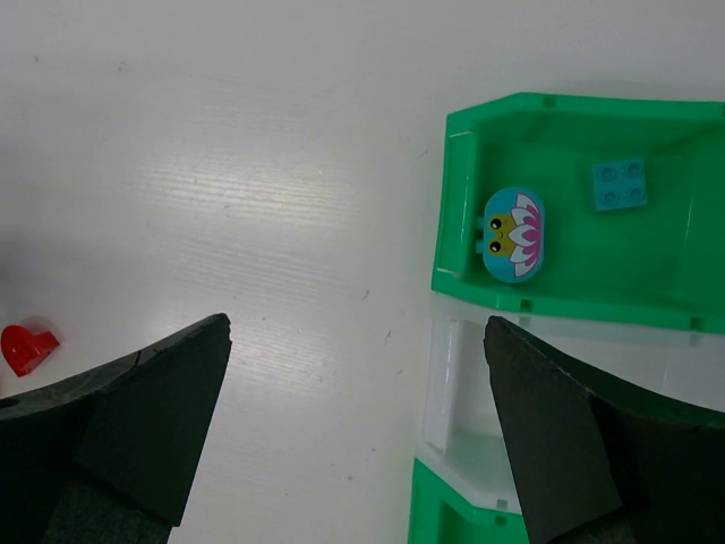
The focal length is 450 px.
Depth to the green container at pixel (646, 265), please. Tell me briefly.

30.8cm or so.

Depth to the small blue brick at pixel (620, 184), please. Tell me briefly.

28.9cm or so.

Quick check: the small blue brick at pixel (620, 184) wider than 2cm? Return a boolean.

true

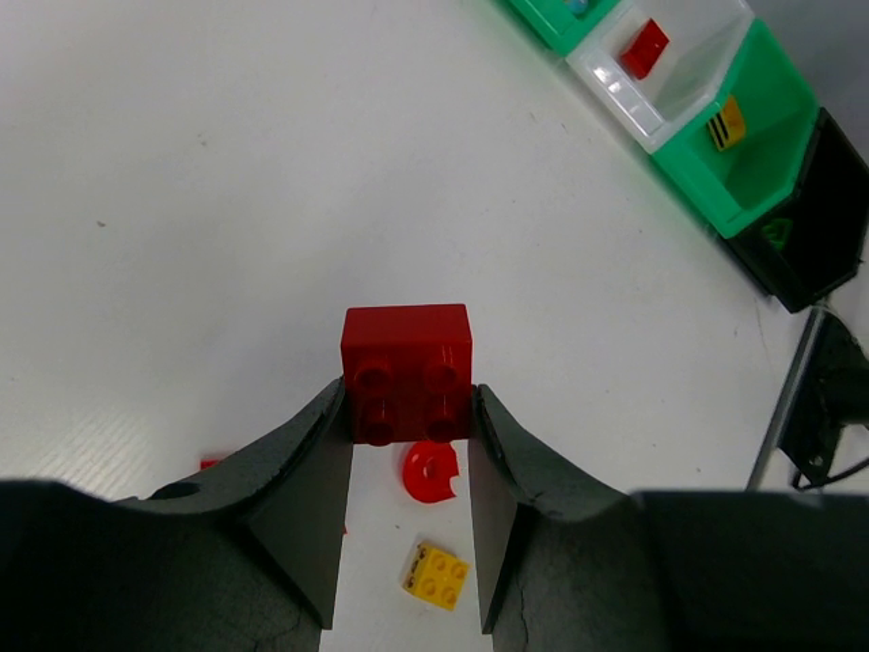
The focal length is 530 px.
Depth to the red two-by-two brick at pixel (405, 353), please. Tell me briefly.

12.7cm or so.

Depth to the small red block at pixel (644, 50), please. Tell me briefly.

51.5cm or so.

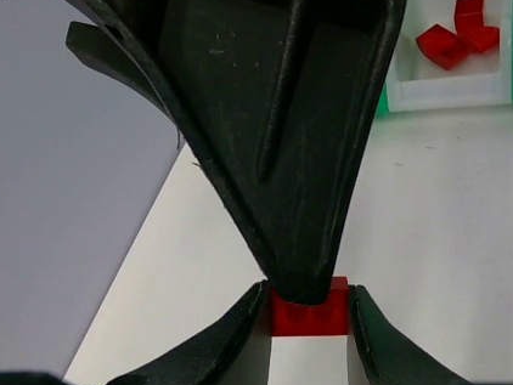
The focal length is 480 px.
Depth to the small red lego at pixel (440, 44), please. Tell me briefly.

51.1cm or so.

